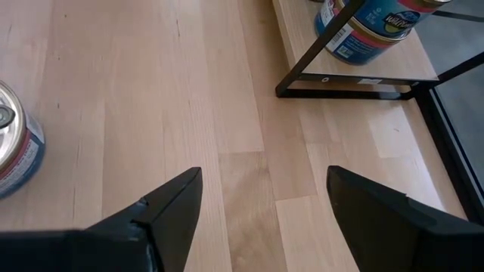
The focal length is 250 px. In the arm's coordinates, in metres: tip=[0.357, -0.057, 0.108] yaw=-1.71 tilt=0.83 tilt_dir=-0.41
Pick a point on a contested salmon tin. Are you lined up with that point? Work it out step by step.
Contested salmon tin: pixel (23, 142)
Going straight down, the gripper lands at: (216, 211)
Error right in the picture ≈ -0.130 m
Error up in the picture ≈ 0.030 m
Picture right, in the arm's axes = (cos(yaw), sin(yaw)) = (cos(-1.71), sin(-1.71)) = (-0.139, -0.990)
Picture up, in the arm's axes = (-sin(yaw), cos(yaw)) = (0.990, -0.139)
Move = error right × picture right + error up × picture up = -0.130 × (-0.139, -0.990) + 0.030 × (0.990, -0.139) = (0.048, 0.125) m
Target = tip + move = (0.357, -0.057) + (0.048, 0.125) = (0.405, 0.068) m
Length of the move = √(0.048² + 0.125²) = 0.134 m
Lined up (within 0.02 m)? 0.134 ≥ 0.02, so no
